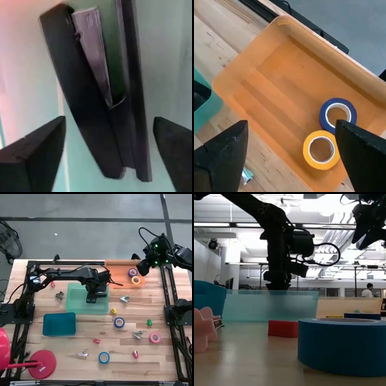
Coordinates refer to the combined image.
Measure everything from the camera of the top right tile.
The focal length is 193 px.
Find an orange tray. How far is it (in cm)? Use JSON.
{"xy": [273, 82], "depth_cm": 38.3}
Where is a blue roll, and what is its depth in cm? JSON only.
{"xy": [338, 114], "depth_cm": 34.6}
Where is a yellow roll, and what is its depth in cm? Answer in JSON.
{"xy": [322, 149], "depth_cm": 33.1}
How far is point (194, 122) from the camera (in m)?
0.360
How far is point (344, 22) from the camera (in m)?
1.371
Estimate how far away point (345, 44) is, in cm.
131.8
